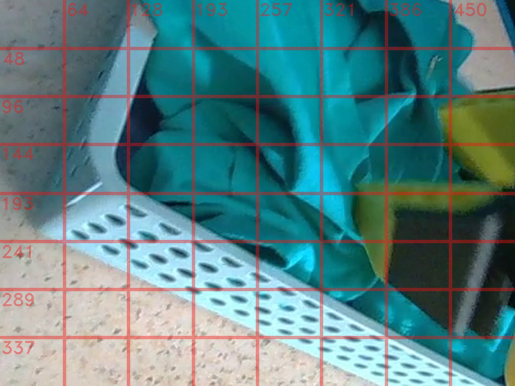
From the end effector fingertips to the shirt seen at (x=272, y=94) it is 119 mm.
